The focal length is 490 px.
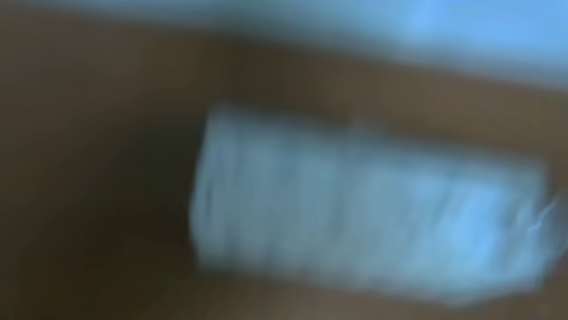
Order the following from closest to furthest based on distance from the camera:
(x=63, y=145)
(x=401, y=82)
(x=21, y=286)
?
1. (x=21, y=286)
2. (x=63, y=145)
3. (x=401, y=82)

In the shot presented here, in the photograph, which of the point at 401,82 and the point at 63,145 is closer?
the point at 63,145

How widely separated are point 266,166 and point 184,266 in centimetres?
7.6

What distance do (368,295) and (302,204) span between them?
2.61 inches

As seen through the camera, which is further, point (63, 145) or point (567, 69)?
point (567, 69)

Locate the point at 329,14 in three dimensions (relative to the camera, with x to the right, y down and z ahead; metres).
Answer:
(0.031, -0.098, 0.328)

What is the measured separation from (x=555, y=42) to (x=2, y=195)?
0.372 m

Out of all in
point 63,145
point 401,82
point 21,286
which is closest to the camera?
point 21,286

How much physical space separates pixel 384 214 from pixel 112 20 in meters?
0.215

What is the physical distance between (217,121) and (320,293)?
123mm

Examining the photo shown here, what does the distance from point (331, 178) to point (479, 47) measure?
5.66 inches

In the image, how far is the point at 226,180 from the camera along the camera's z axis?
11.48 inches

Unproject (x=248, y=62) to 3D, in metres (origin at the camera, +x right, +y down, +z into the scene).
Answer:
(-0.023, -0.064, 0.317)

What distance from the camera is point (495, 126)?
31.7 centimetres

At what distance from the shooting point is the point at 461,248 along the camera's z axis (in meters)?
0.288

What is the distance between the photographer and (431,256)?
0.286 metres

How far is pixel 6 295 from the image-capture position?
27.1cm

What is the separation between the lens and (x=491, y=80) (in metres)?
0.326

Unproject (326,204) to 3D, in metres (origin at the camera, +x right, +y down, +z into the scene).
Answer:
(0.026, 0.027, 0.290)

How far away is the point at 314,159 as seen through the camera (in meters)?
0.293

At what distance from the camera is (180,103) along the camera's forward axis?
1.008 ft

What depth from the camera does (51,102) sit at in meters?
0.302
